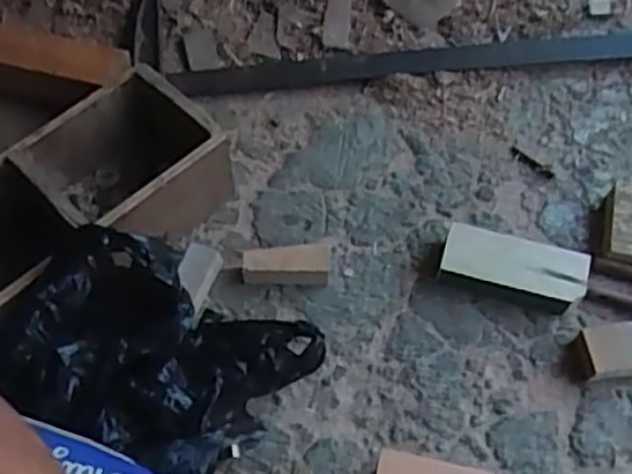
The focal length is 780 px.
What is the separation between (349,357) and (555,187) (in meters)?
0.277

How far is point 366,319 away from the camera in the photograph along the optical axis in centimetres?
72.6

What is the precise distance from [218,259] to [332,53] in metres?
0.278

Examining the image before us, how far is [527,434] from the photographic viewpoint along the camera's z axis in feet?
2.199

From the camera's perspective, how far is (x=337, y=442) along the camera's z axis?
2.194 ft

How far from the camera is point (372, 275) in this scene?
2.450 feet

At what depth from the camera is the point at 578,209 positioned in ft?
2.568

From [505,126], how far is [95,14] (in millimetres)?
470

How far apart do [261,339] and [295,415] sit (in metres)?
0.073

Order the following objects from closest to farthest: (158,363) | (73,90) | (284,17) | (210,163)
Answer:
(158,363), (210,163), (73,90), (284,17)

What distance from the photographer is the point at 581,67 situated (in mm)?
860

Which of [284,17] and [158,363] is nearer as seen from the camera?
[158,363]

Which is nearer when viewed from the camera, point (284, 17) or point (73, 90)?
point (73, 90)

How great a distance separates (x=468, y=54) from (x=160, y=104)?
34.8 centimetres

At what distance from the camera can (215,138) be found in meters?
0.698

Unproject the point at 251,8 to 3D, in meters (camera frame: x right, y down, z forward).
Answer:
(-0.075, -0.261, 0.888)

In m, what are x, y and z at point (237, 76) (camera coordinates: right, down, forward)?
(-0.087, -0.175, 0.849)

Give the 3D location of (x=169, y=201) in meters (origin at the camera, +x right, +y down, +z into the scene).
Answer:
(-0.133, -0.032, 0.694)

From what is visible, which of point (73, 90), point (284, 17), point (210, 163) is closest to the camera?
point (210, 163)

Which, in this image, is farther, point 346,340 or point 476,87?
point 476,87

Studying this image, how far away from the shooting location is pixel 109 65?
79.3cm

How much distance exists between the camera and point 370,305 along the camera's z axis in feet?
2.402

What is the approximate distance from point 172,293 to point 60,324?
96 millimetres
